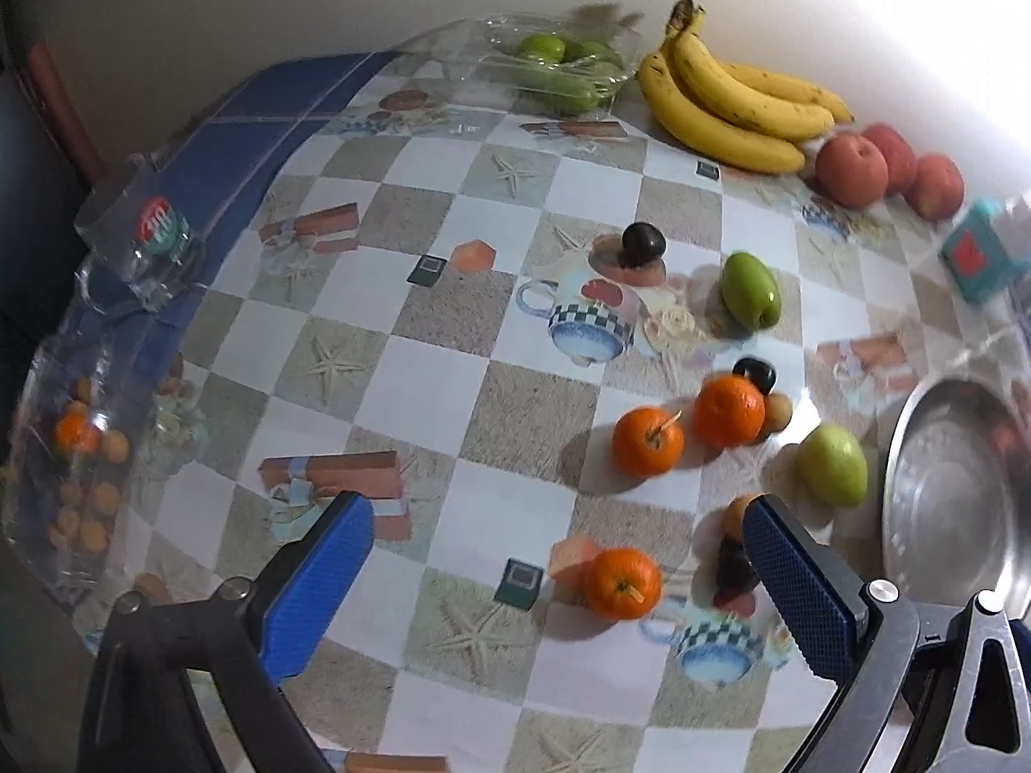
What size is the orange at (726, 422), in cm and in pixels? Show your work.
True span ~ 4.0 cm
Opposite edges: (720, 449), (737, 376)
Span in the image = sqrt((737 - 720)**2 + (449 - 376)**2) = 75 px
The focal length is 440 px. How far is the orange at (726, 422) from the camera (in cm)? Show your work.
Distance from the camera = focal length * true span / span in the image = 440 * 4.0 / 75 = 23.5 cm
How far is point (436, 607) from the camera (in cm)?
19.8
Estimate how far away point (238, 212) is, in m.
0.313
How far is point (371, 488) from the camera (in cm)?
22.3
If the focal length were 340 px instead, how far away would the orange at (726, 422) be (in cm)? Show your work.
Distance from the camera = focal length * true span / span in the image = 340 * 4.0 / 75 = 18.1 cm
